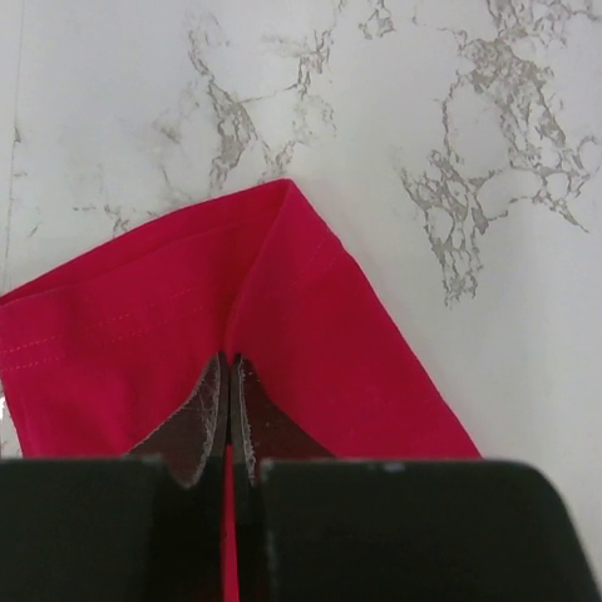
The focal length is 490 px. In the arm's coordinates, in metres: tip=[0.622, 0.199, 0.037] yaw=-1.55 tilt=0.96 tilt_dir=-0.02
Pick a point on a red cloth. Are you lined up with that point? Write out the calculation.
Red cloth: pixel (102, 345)
Going straight down, the gripper lands at: (229, 368)
Error right in the image ≈ -0.040 m
Error up in the image ≈ 0.008 m
Image right, in the arm's axes = (cos(yaw), sin(yaw)) = (cos(-1.55), sin(-1.55)) = (0.021, -1.000)
Image up, in the arm's axes = (-sin(yaw), cos(yaw)) = (1.000, 0.021)
Move = error right × image right + error up × image up = -0.040 × (0.021, -1.000) + 0.008 × (1.000, 0.021) = (0.007, 0.040) m
Goal = tip + move = (0.622, 0.199) + (0.007, 0.040) = (0.629, 0.239) m
Distance to move = √(0.007² + 0.040²) = 0.041 m
Lined up (within 0.02 m)? 0.041 ≥ 0.02, so no
